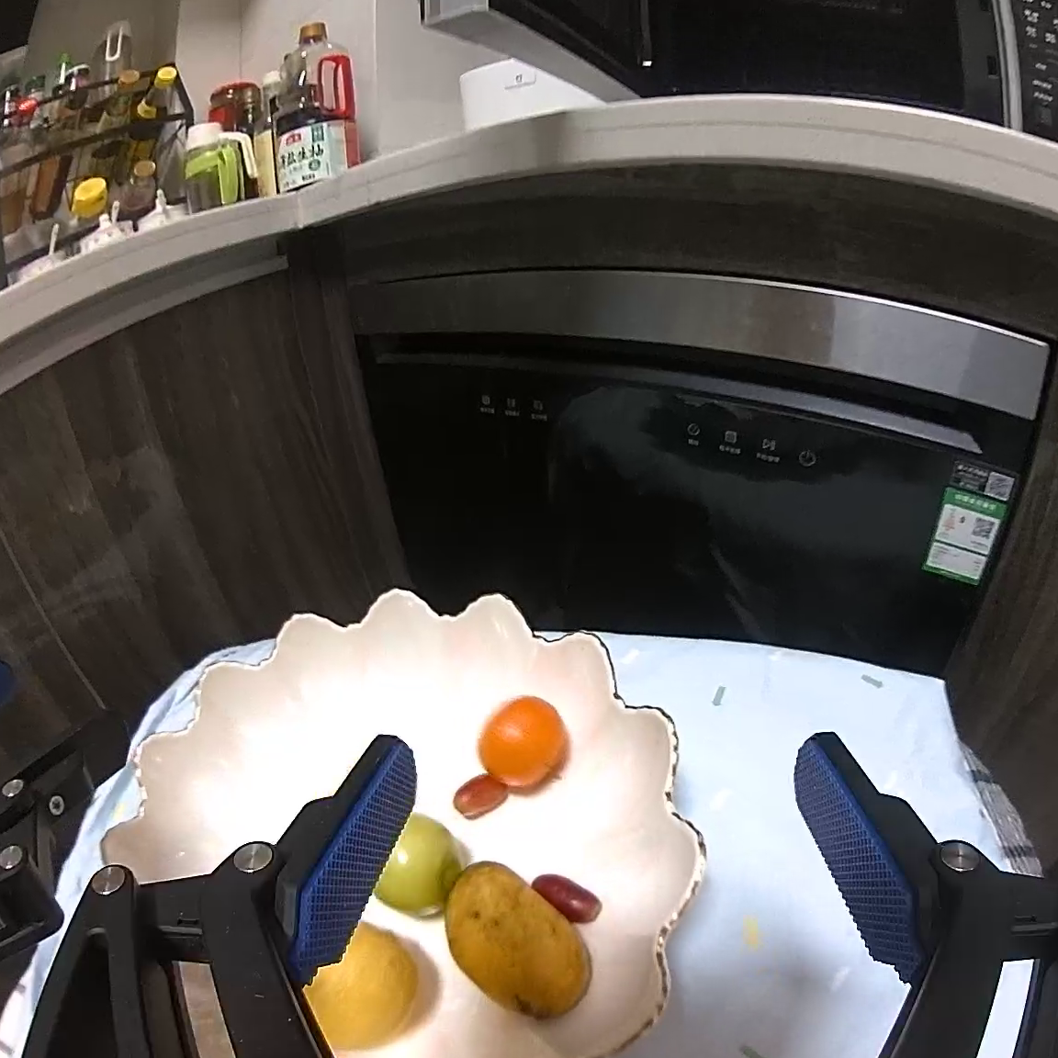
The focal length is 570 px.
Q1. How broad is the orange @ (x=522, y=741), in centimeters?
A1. It's about 4.4 cm across.

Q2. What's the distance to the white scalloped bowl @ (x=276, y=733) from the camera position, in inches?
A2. Roughly 10.9 in from the viewpoint.

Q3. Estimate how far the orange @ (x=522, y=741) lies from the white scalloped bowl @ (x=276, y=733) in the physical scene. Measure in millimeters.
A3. roughly 149 mm

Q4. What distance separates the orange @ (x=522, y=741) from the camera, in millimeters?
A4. Looks like 258 mm.

